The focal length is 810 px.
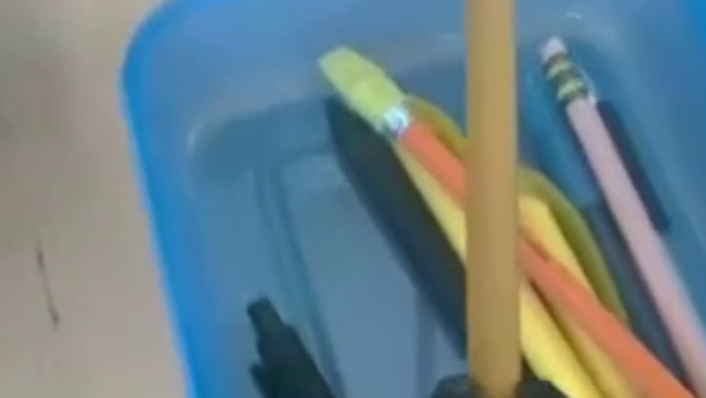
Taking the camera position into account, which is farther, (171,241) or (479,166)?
(171,241)

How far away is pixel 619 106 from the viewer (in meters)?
0.221

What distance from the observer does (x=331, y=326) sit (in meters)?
0.199

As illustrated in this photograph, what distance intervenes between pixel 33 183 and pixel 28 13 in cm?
5.5

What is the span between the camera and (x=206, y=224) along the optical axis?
212mm

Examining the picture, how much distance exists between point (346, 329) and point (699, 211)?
0.319 feet

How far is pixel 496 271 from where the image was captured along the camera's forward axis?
0.102 metres

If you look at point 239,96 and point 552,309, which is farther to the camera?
point 239,96

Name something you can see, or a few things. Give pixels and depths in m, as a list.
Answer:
- tan pencil (489, 141): 0.102 m

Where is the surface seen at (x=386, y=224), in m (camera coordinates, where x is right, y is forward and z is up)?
(0.009, 0.208, -0.007)

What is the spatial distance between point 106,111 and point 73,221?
0.108ft

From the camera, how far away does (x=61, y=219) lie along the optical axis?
21.6 centimetres

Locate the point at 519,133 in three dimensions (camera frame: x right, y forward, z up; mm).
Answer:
(45, 220, 17)

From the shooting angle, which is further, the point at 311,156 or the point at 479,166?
the point at 311,156

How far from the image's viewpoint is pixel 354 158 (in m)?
0.215

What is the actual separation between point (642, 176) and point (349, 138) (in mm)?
77

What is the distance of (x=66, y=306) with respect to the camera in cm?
20.5

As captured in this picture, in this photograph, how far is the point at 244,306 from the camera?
20.2 centimetres
